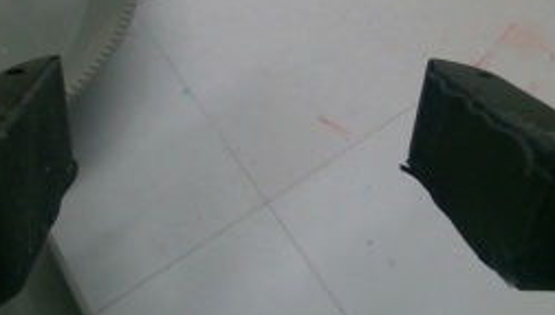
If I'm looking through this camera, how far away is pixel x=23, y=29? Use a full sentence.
Pixel x=23, y=29 lies at roughly 162 millimetres from the camera.
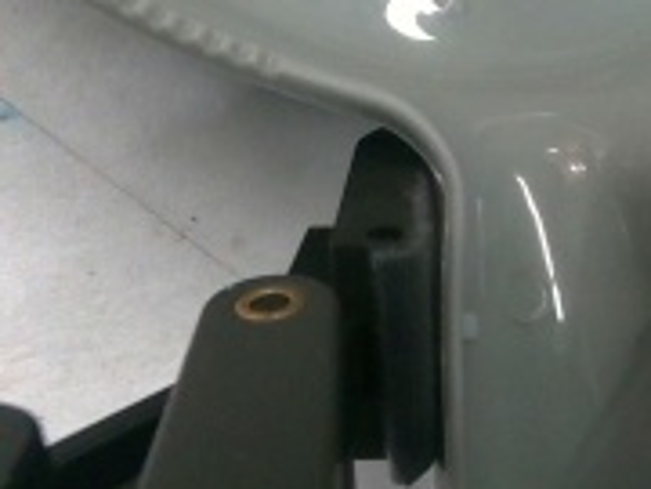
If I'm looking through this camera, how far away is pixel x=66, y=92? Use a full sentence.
Pixel x=66, y=92 lies at roughly 126 millimetres from the camera.
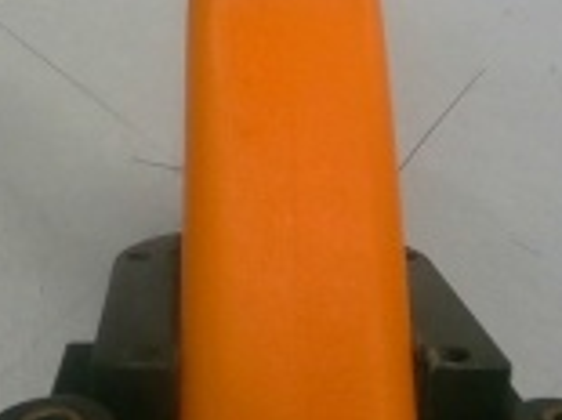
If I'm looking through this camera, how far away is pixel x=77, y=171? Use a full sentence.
Pixel x=77, y=171 lies at roughly 198 millimetres from the camera.
